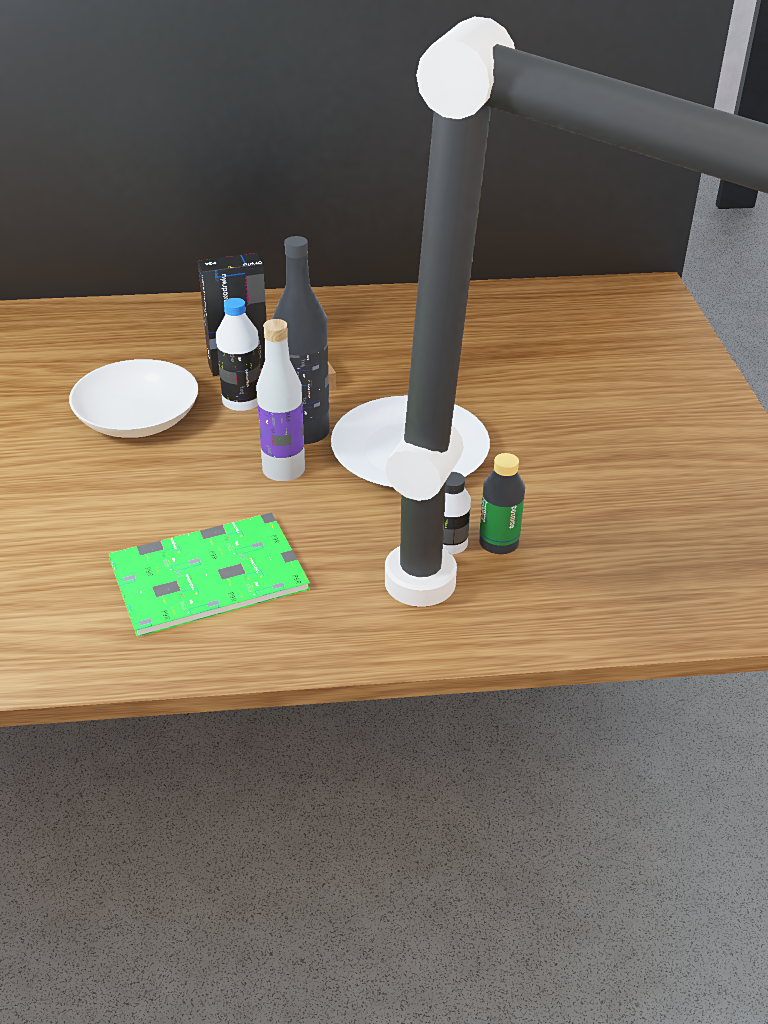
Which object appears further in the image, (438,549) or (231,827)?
(231,827)

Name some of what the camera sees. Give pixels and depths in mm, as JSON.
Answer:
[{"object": "bottle", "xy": [280, 408], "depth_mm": 1524}]

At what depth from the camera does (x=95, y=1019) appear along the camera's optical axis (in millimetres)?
1764

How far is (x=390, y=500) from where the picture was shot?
1569mm

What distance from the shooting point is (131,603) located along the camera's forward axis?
1.392 meters

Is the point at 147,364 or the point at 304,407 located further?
the point at 147,364

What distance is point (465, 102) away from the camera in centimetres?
100.9

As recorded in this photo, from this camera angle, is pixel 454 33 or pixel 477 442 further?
pixel 477 442

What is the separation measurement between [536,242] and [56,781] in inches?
51.42

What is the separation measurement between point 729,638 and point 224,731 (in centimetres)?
113.3

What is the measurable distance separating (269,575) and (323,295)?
740 millimetres

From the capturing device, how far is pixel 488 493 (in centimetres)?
143.5

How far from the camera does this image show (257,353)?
1696 mm

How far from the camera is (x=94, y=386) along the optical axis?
1.731 metres

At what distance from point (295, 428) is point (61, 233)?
662mm

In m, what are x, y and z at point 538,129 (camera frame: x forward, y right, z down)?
(1.896, 0.255, -0.631)

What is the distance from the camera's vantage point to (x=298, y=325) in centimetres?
154.8

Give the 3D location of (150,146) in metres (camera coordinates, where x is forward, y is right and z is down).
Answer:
(1.847, -0.375, -0.588)
